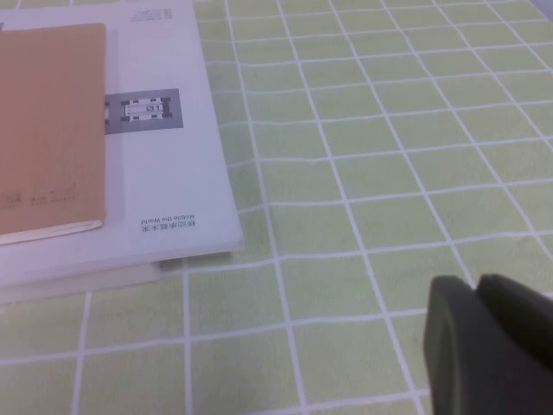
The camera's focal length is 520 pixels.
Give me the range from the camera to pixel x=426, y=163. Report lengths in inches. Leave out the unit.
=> 13.3
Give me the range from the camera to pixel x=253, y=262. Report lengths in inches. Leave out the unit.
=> 11.1
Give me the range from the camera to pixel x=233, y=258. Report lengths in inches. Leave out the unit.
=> 11.2
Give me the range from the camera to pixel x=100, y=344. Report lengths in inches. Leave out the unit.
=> 9.9
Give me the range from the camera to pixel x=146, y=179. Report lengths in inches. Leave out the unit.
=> 11.1
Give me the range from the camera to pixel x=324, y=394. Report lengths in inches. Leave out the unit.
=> 9.1
